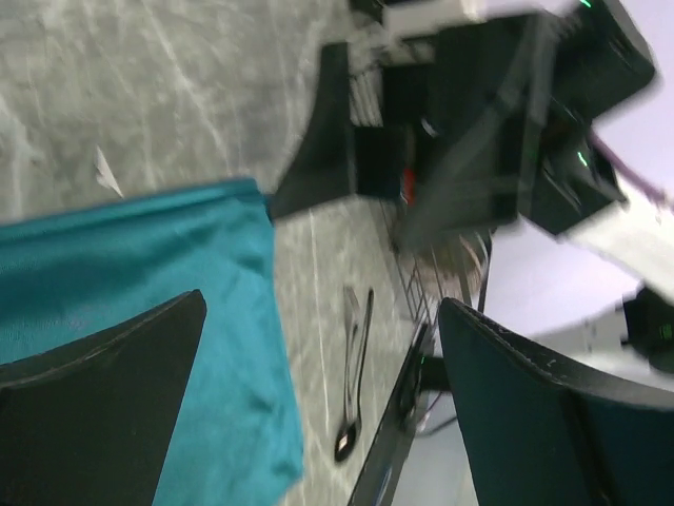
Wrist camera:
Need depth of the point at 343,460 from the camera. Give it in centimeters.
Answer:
About 45.1 centimeters.
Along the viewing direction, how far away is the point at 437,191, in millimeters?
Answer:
I'd estimate 177 millimeters.
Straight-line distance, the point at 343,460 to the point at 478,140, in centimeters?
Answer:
roughly 38.8 centimeters
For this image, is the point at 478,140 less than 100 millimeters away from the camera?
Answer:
No.
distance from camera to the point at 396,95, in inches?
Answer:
Maybe 10.3 inches.
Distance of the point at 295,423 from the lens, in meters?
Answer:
Estimated at 0.361 meters.
